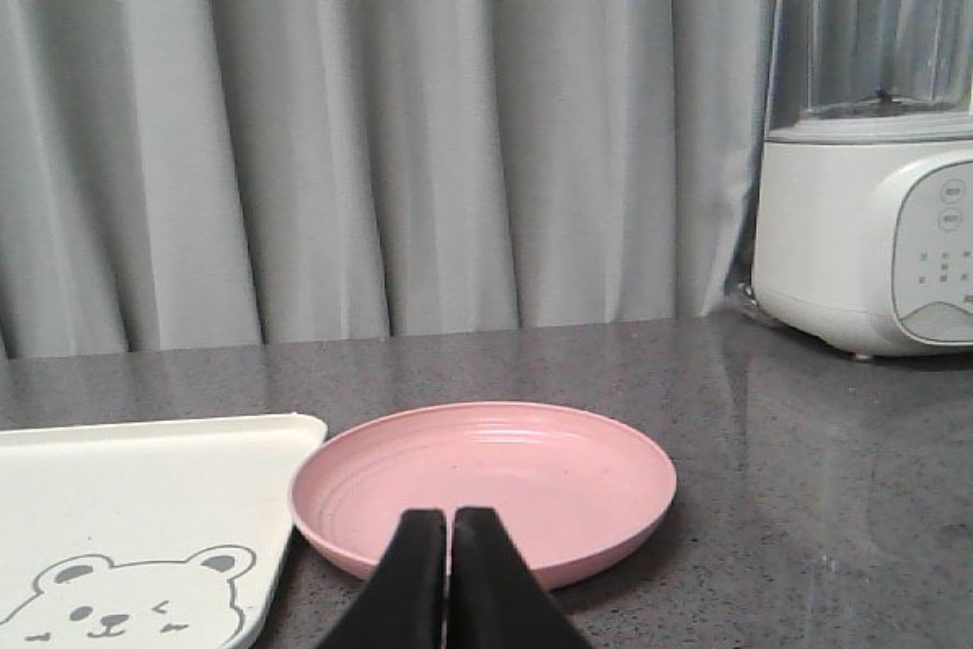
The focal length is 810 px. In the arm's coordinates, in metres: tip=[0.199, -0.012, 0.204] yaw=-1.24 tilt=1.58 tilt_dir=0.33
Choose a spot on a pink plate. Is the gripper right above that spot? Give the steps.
Pink plate: at (484, 483)
Where the gripper would land: below the image
Error right in the image ≈ 0.015 m
Error up in the image ≈ 0.299 m
Image right, in the arm's axes = (cos(yaw), sin(yaw)) = (cos(-1.24), sin(-1.24)) = (0.325, -0.946)
Image up, in the arm's axes = (-sin(yaw), cos(yaw)) = (0.946, 0.325)
Move = error right × image right + error up × image up = 0.015 × (0.325, -0.946) + 0.299 × (0.946, 0.325) = (0.288, 0.083) m
Goal = tip + move = (0.199, -0.012) + (0.288, 0.083) = (0.487, 0.071) m
Distance to move = √(0.288² + 0.083²) = 0.300 m
Lined up (within 0.02 m)? 0.300 ≥ 0.02, so no
